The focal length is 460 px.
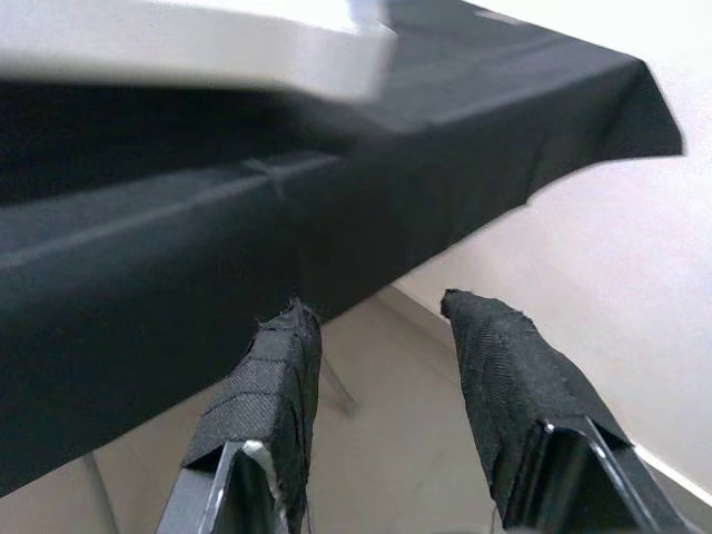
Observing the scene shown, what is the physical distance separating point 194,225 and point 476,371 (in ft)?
0.56

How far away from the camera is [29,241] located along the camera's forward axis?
192 millimetres

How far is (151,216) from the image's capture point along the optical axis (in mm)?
211

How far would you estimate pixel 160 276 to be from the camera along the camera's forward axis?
0.21 metres

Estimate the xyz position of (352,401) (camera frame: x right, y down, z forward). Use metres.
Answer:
(-0.018, 0.271, 0.901)

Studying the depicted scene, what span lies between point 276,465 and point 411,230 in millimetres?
267

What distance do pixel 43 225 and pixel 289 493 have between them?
19.0 centimetres

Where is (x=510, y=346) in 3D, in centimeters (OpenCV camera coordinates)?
(2.5, 1.4, 7.6)

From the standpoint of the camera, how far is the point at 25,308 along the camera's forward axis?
18.3 cm

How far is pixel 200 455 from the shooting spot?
6.1 cm

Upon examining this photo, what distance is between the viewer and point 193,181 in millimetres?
232

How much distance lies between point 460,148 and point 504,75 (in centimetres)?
13.4

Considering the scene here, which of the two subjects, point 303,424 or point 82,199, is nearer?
point 303,424

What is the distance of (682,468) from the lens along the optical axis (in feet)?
2.57

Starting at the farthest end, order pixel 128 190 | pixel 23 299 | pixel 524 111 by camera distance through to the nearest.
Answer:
pixel 524 111 → pixel 128 190 → pixel 23 299

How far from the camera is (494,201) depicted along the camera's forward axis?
396 mm

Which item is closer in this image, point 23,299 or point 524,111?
point 23,299

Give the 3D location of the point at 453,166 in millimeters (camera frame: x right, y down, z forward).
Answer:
(65, -69, 323)

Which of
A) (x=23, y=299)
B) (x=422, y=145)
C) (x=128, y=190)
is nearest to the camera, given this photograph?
(x=23, y=299)

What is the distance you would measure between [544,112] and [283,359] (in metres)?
0.39

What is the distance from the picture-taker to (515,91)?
1.234 feet

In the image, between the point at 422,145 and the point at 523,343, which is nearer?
the point at 523,343

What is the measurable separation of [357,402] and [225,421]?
2.881 ft
